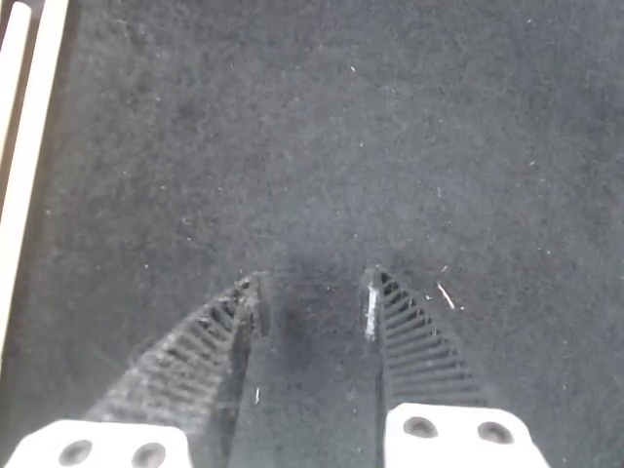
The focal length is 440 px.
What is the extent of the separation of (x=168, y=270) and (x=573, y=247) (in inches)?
4.98

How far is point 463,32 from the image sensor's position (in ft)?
0.460

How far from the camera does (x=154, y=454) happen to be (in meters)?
0.079

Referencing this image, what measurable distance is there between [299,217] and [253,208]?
0.014m

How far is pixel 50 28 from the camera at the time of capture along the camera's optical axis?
13.4 centimetres

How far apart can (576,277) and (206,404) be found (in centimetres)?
11.7

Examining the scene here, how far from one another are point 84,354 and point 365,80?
0.390ft

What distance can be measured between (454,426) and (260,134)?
9.8 cm

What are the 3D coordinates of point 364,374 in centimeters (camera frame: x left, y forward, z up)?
(-1.3, 13.5, -4.3)

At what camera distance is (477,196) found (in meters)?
0.139

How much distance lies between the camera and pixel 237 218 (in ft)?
0.442

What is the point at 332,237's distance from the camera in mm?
136

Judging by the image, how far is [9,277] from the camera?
0.131 meters

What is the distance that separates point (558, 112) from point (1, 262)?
0.581 feet

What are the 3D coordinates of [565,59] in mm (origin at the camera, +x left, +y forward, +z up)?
(-78, 142, 56)

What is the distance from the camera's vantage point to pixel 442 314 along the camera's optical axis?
13.7 cm

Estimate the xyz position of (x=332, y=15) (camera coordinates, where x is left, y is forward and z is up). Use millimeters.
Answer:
(-3, 138, 69)

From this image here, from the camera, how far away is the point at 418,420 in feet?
0.244
